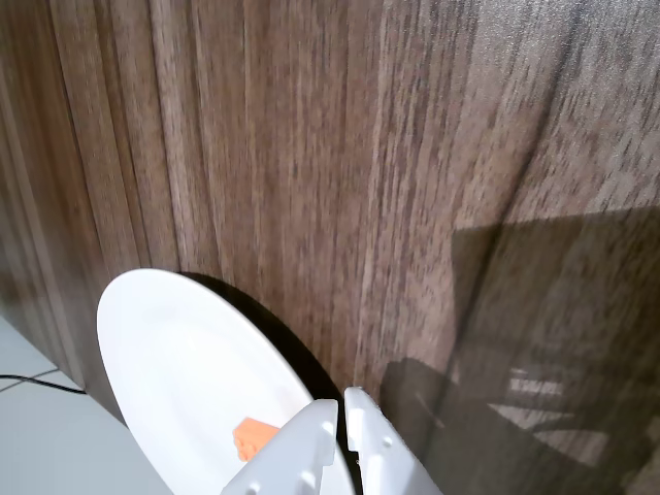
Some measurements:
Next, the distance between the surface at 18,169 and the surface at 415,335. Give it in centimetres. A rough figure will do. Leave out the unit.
28
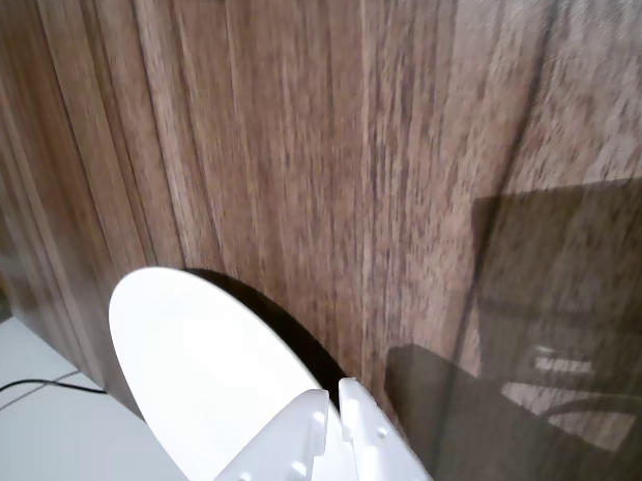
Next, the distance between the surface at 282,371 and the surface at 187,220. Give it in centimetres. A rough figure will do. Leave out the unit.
8
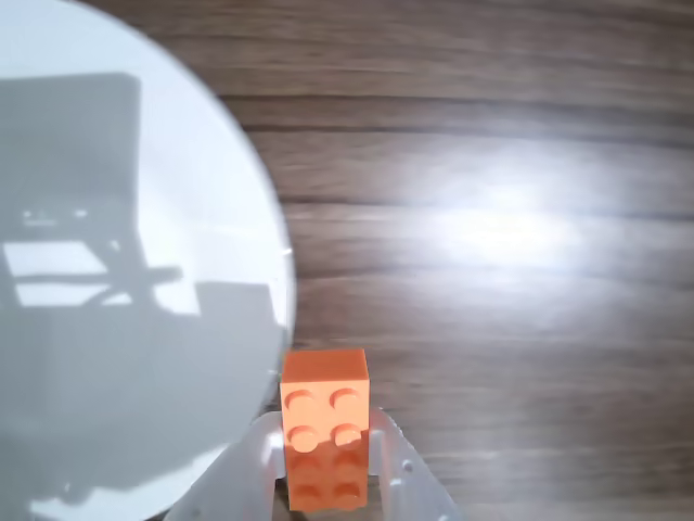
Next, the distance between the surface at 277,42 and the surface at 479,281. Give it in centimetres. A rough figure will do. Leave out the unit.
11
